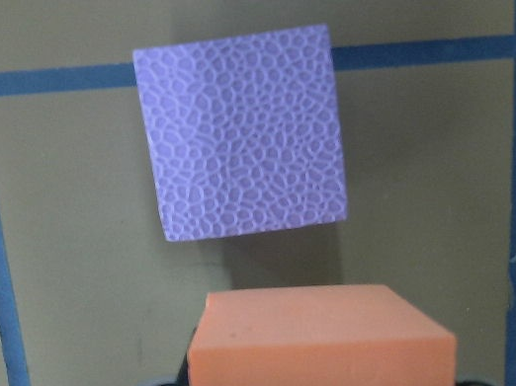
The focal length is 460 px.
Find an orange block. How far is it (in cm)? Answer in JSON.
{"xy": [320, 380], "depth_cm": 10.5}
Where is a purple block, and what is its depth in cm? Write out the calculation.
Position in the image: (242, 133)
Opposite edges: (229, 38), (256, 232)
Span in the image = sqrt((256 - 229)^2 + (232 - 38)^2) = 196 px
True span ≈ 5.8 cm
Distance from the camera = focal length * true span / span in the image = 460 * 5.8 / 196 = 13.6 cm
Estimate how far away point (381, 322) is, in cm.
12.0
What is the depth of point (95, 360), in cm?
22.0
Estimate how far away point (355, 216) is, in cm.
21.0
